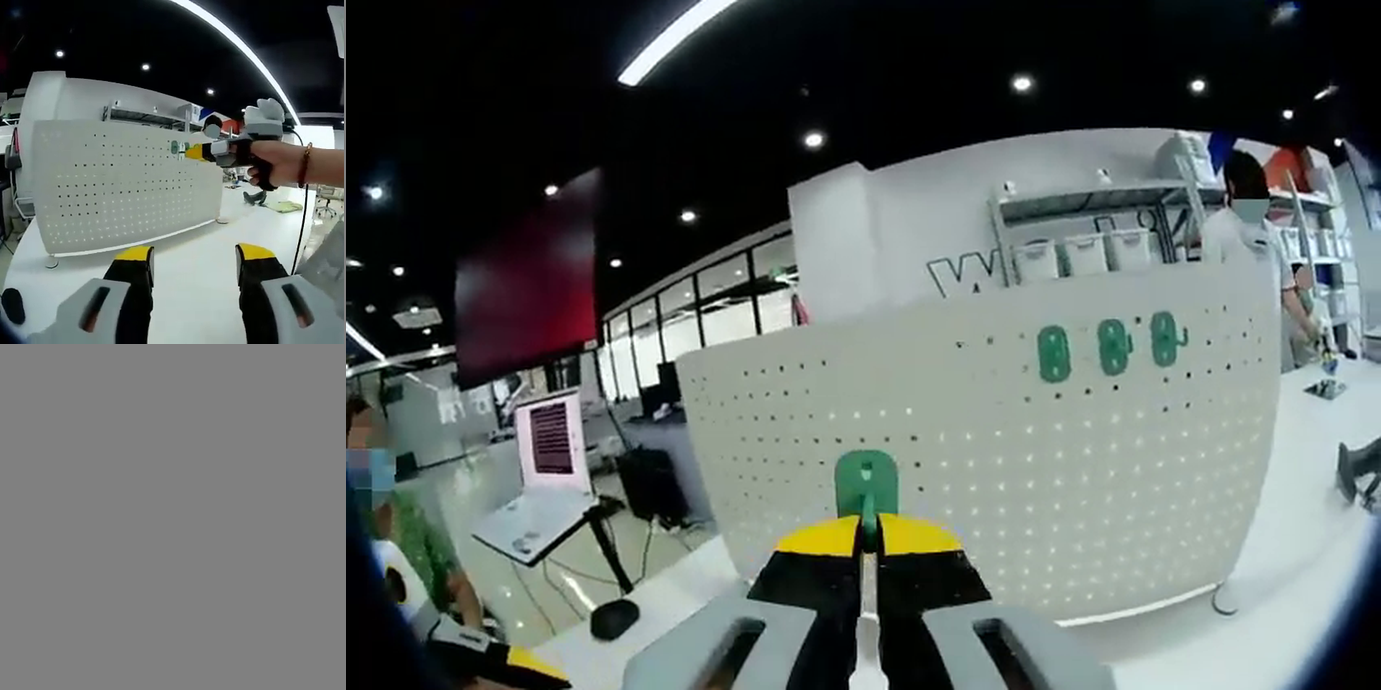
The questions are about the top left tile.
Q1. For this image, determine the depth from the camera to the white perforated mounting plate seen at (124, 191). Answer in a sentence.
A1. It's 0.42 m away.

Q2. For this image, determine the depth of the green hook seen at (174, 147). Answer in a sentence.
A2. It's 0.51 m away.

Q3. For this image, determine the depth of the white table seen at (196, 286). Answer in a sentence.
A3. It's 0.27 m away.

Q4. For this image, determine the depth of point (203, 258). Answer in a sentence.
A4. It's 0.37 m away.

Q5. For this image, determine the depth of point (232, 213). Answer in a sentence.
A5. It's 0.76 m away.

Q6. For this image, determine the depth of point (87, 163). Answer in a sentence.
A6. It's 0.36 m away.

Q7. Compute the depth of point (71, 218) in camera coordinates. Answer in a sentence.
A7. It's about 0.34 m away.

